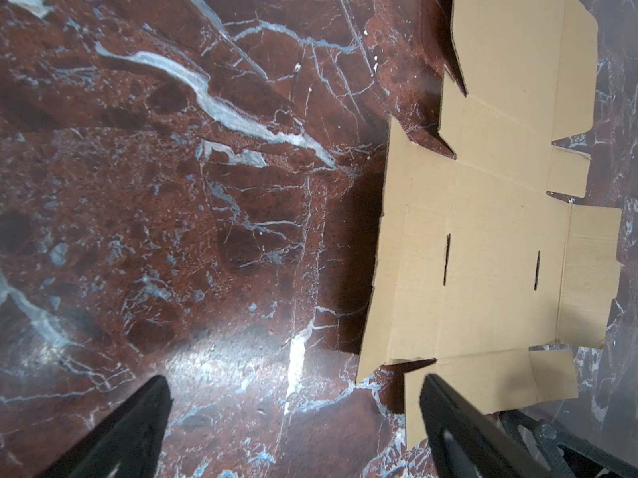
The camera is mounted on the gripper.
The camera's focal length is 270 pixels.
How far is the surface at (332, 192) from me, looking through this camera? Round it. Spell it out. seven inches
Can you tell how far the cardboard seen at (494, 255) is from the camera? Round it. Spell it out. ten inches
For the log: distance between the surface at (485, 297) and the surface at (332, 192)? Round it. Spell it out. seven inches
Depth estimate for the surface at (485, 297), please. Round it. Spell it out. ten inches
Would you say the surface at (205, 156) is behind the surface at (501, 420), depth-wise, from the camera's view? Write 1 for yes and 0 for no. 0
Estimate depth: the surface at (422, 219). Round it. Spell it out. eight inches
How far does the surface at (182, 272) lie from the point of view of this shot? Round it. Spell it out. five inches
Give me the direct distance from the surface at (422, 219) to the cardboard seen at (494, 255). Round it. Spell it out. four inches
